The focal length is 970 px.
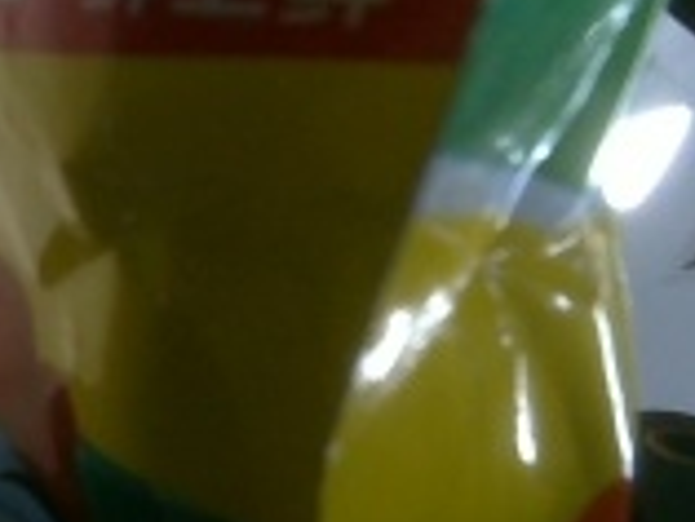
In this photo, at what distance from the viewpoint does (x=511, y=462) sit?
63 millimetres

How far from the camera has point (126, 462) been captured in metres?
0.06

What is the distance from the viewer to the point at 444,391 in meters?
0.06

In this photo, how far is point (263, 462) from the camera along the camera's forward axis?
2.24 inches

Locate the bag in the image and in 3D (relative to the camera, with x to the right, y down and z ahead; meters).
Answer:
(245,157), at (-0.006, -0.006, 0.053)

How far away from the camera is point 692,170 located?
301.0cm

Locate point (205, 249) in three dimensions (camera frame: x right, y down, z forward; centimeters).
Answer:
(-0.8, -0.1, 5.4)

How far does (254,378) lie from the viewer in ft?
0.18

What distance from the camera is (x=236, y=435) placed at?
0.06 metres

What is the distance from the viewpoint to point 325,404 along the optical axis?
56 millimetres

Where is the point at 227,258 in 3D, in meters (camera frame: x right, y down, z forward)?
(-0.007, 0.000, 0.054)
